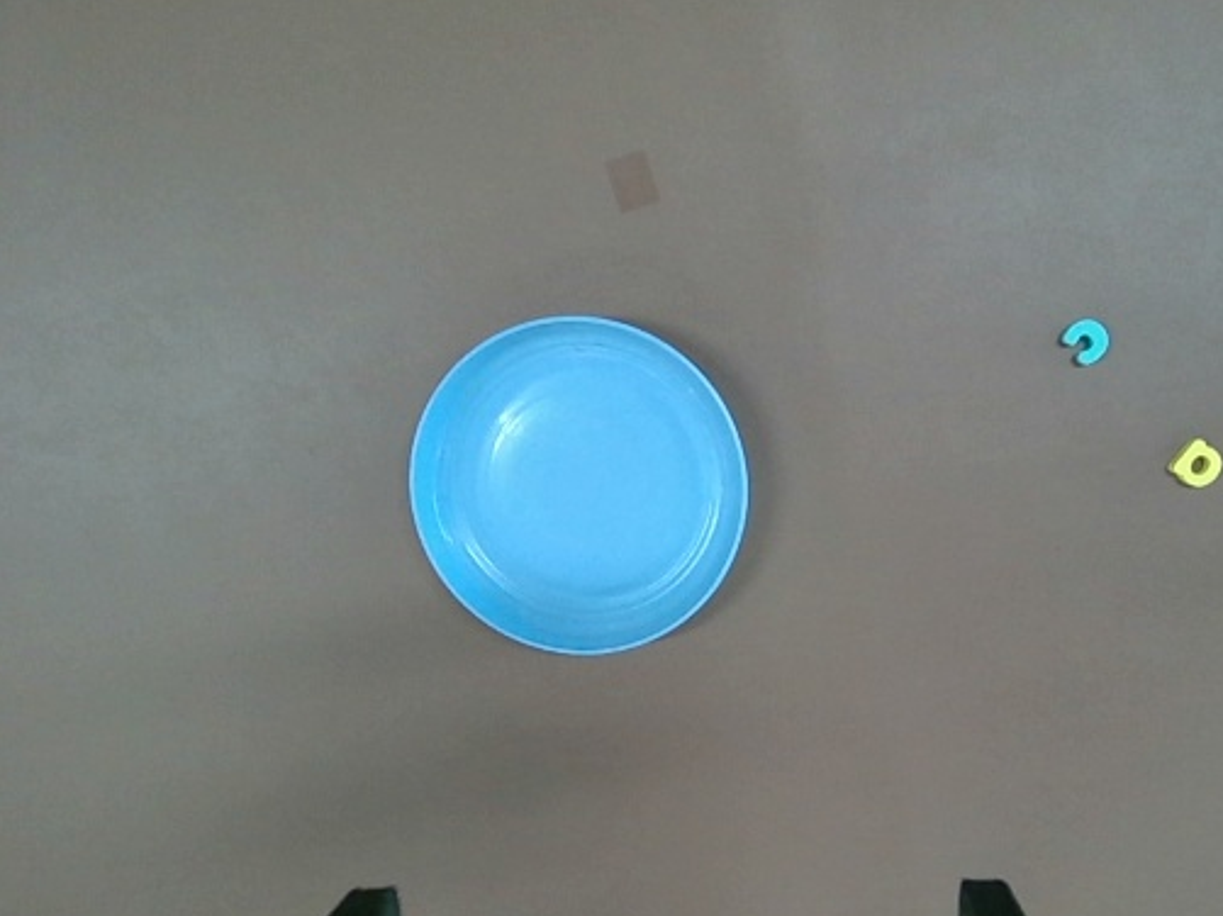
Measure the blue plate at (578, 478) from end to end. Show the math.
Real size ≈ 20.0 cm
Edges: (458, 364), (701, 607)
Size in pixels = √((701 - 458)² + (607 - 364)²) = 344 px
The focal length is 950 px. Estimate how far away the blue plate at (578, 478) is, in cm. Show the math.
Depth = focal length × real size / size in pixels = 950 × 20.0 / 344 = 55.2 cm
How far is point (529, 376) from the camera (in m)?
0.557
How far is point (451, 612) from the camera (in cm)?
59.3
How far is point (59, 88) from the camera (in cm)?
54.1
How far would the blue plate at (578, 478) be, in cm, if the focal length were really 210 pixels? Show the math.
Depth = focal length × real size / size in pixels = 210 × 20.0 / 344 = 12.2 cm
